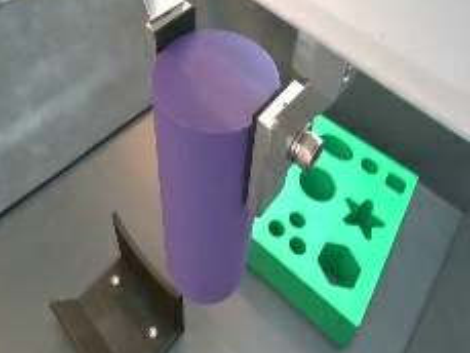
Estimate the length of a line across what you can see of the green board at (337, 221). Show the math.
Real span ≈ 23.3 cm
Edge pixels: (291, 299), (380, 152)
Span in the image = sqrt((380 - 291)^2 + (299 - 152)^2) = 172 px
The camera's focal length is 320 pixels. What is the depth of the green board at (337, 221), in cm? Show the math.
Depth = focal length * real span / span in the image = 320 * 23.3 / 172 = 43.3 cm
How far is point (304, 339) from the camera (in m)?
0.398
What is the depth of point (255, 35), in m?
0.652
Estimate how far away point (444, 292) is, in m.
0.414
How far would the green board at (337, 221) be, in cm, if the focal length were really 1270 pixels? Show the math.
Depth = focal length * real span / span in the image = 1270 * 23.3 / 172 = 172.0 cm
